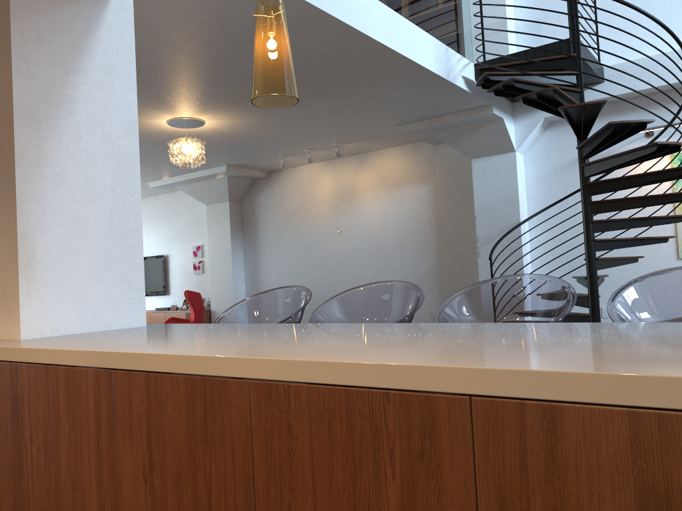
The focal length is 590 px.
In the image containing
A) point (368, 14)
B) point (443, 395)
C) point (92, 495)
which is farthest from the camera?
point (368, 14)

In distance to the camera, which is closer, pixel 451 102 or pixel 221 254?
pixel 451 102

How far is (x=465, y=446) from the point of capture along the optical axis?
42.8 inches

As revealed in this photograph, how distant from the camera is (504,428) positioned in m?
1.04

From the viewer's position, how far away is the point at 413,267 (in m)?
8.70

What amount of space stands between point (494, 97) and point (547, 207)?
1.46 metres

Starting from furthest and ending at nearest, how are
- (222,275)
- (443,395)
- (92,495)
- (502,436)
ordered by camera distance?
1. (222,275)
2. (92,495)
3. (443,395)
4. (502,436)

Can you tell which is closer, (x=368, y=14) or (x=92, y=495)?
(x=92, y=495)

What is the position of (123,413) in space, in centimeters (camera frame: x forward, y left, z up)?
(170, 62, -45)

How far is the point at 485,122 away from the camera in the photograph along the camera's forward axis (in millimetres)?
7342

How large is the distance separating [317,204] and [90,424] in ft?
26.5

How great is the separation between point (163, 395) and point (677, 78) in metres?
5.23

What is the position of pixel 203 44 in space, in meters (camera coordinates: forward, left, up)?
(4.76, 1.11, 1.70)

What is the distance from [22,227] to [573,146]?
6623 millimetres

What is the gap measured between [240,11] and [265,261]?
6487mm

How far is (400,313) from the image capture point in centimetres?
273

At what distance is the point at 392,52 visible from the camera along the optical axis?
516cm

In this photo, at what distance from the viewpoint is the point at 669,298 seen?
2.11m

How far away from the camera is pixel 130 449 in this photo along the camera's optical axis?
5.51 ft

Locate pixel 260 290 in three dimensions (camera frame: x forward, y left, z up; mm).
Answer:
(10480, 1424, -620)

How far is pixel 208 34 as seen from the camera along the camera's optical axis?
15.0ft

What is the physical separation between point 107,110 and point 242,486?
204cm

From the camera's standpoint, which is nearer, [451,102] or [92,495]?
[92,495]
